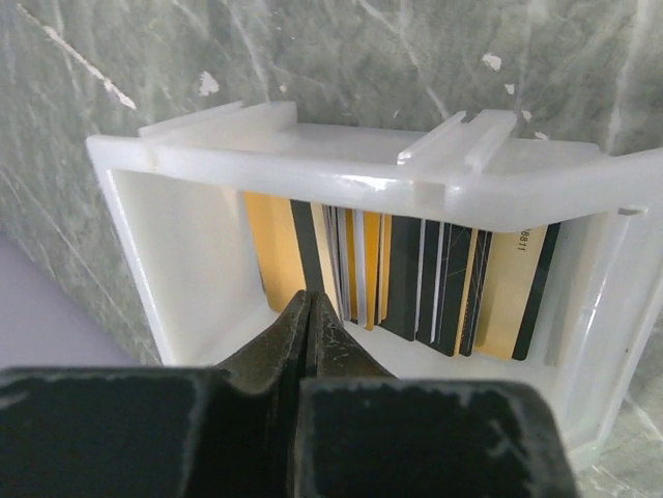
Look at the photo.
pixel (x=125, y=170) camera distance (cm): 14.2
pixel (x=125, y=305) camera distance (cm): 37.2
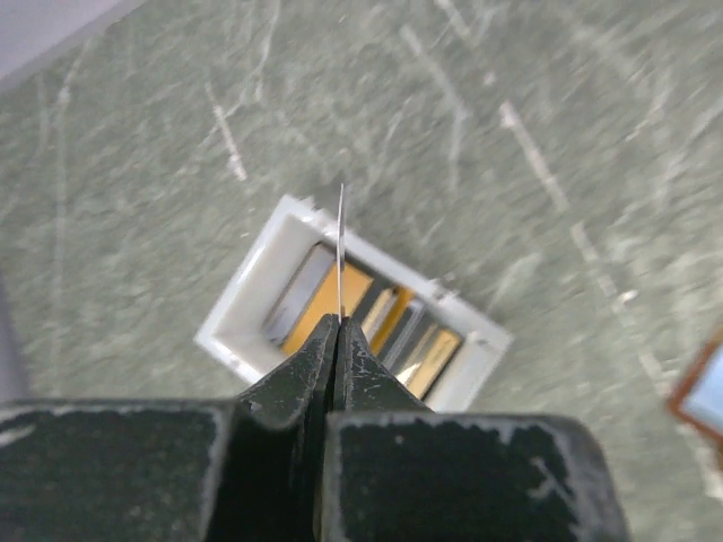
pixel (x=138, y=176) camera distance (cm): 42.3
pixel (x=267, y=279) camera distance (cm): 32.7
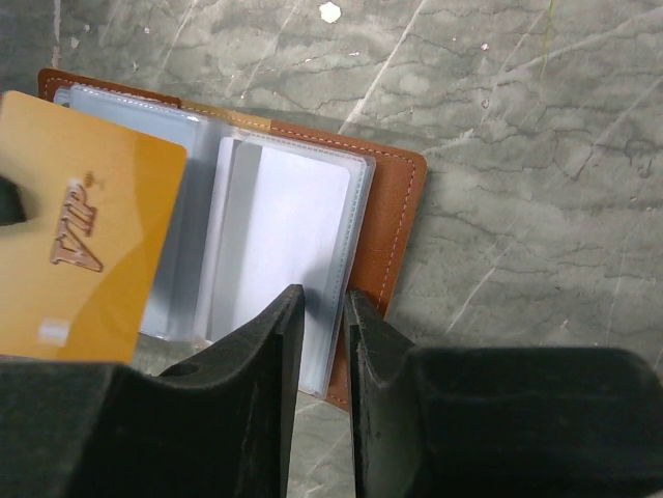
pixel (x=55, y=190) camera distance (cm): 12.9
pixel (x=99, y=191) camera distance (cm): 13.2
